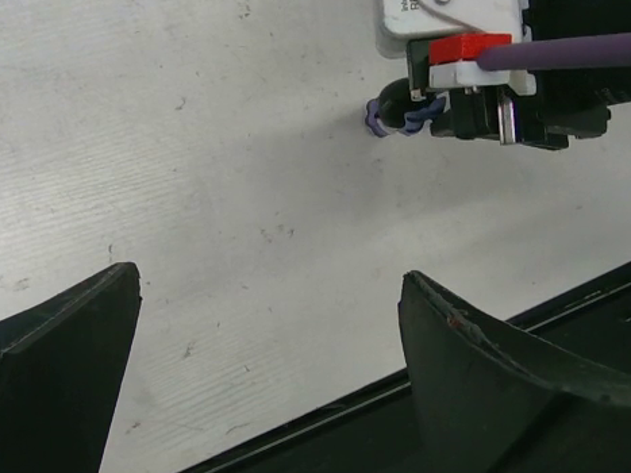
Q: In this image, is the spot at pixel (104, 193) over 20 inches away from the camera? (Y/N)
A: N
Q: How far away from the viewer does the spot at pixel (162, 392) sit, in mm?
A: 321 millimetres
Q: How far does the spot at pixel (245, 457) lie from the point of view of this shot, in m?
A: 0.336 metres
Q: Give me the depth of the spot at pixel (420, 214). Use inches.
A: 15.1 inches
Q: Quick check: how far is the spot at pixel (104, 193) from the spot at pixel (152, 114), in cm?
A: 5.8 centimetres
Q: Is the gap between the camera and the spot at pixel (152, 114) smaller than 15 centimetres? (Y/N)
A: N
